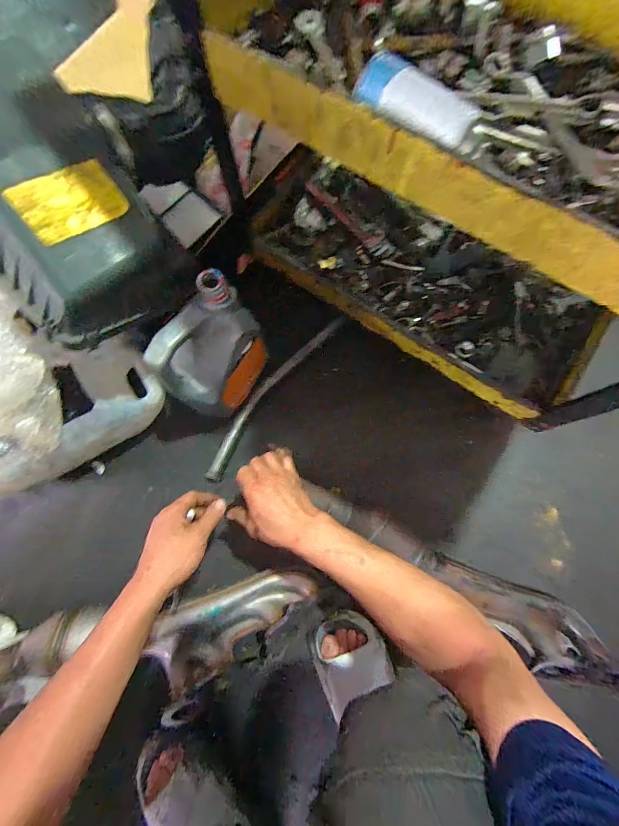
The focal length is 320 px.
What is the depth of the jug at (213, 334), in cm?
57.1
